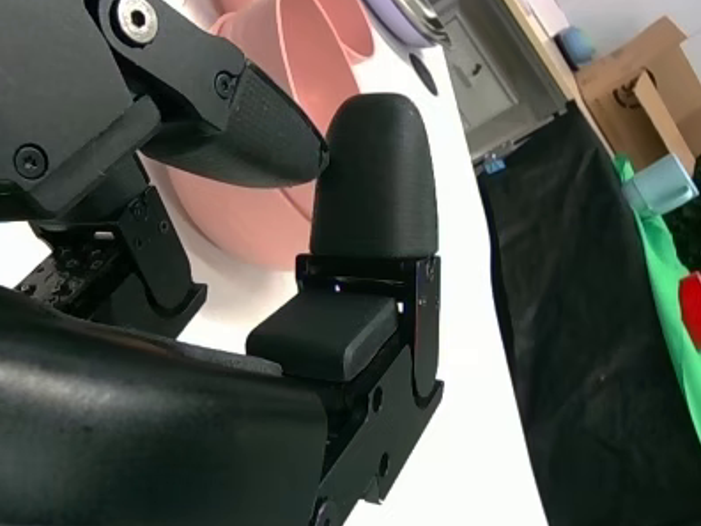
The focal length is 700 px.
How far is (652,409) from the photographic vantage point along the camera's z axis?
798 millimetres

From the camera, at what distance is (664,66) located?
199.4 centimetres

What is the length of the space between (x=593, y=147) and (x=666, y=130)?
3.351ft

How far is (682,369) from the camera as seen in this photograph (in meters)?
0.802

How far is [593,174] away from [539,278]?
0.198 m

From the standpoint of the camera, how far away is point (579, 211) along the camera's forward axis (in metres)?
1.023

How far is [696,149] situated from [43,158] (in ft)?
7.538

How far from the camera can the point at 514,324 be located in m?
0.959

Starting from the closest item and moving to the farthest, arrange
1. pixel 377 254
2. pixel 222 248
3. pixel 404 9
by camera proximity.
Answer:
pixel 377 254
pixel 222 248
pixel 404 9

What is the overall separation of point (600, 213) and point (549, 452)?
36.1cm

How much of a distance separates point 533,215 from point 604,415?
34.4cm

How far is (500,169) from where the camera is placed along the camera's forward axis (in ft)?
3.772

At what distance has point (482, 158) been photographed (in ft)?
3.967

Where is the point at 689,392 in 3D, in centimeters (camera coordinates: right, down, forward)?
(37.7, 14.4, 78.3)

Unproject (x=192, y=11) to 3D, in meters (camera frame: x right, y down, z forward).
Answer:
(-0.092, -0.147, 0.401)

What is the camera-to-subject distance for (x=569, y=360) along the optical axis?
0.886 meters

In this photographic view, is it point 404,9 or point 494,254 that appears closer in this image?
point 404,9

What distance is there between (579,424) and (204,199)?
67.6 cm

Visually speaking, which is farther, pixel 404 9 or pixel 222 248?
pixel 404 9

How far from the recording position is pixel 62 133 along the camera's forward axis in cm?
7.9

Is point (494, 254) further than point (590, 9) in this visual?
No

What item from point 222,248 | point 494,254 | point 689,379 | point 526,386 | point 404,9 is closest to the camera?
point 222,248

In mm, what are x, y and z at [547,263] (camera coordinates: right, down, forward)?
(279, 0, 994)
